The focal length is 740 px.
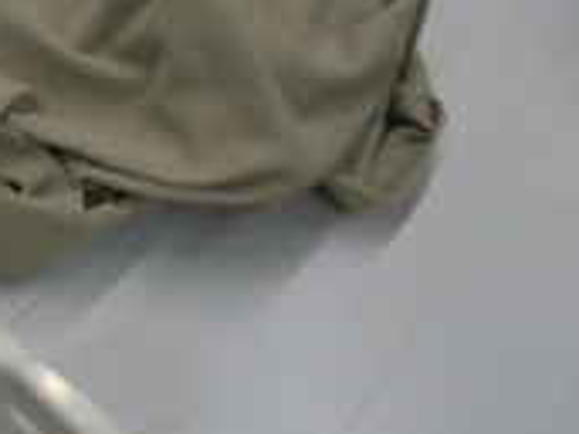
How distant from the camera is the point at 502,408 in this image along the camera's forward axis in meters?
0.225

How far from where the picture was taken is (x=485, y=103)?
0.302m

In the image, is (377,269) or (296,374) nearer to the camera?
(296,374)

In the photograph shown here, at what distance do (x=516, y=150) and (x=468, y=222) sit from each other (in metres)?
0.045

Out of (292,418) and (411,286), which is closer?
(292,418)

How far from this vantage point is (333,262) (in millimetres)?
240

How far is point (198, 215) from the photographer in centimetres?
23.8

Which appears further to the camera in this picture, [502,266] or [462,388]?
[502,266]

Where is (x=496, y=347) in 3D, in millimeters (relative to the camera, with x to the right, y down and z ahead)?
(66, 42, 237)

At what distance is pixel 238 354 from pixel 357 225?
6.5 centimetres

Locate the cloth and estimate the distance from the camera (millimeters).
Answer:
(177, 49), 211 millimeters

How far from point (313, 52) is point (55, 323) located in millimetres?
108

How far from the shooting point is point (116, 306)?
0.214 m

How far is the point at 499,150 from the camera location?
288 mm

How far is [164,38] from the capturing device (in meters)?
0.213

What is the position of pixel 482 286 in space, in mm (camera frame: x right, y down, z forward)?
(65, 24, 250)

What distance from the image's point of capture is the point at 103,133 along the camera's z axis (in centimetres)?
21.4

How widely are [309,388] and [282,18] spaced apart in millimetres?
107
